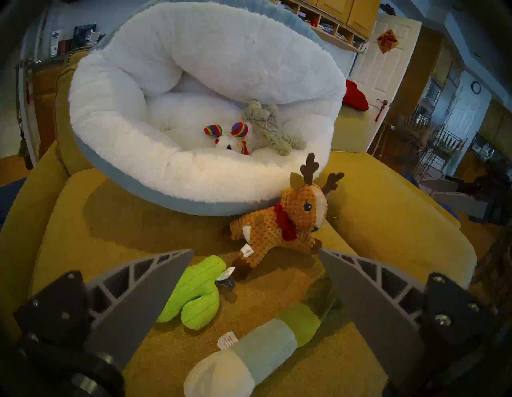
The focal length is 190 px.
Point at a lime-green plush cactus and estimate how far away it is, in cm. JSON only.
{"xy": [194, 297], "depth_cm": 21.1}
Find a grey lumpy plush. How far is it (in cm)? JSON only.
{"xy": [262, 117], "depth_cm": 35.4}
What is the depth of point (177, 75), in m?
0.355
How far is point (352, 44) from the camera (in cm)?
193.4
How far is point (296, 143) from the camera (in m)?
0.362
